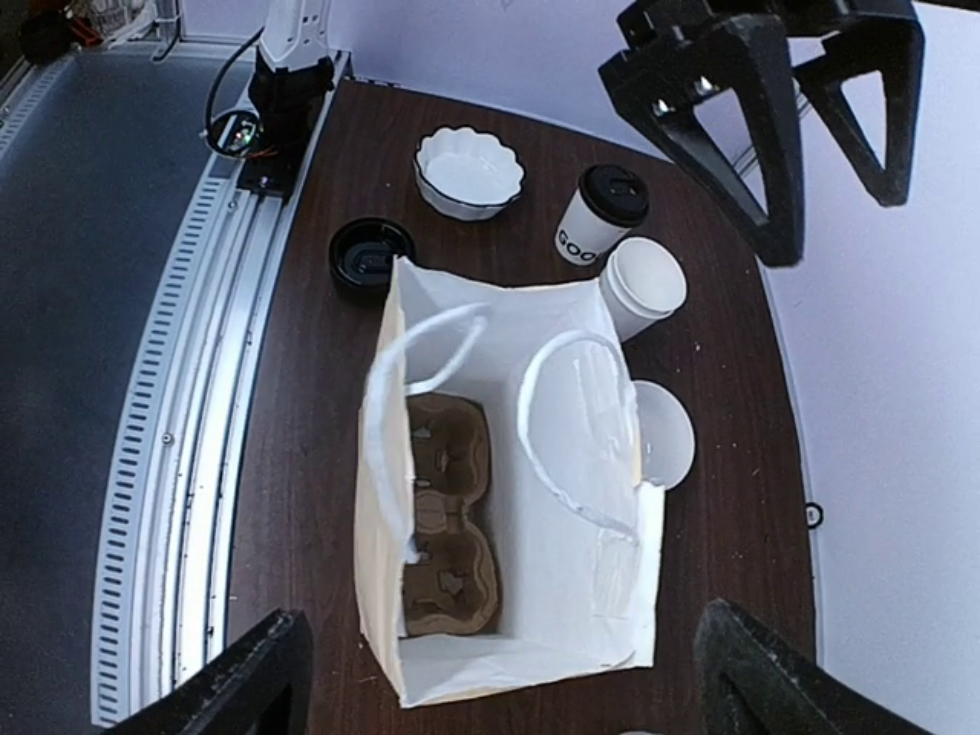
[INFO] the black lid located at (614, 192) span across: 83 mm
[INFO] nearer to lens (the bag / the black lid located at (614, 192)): the bag
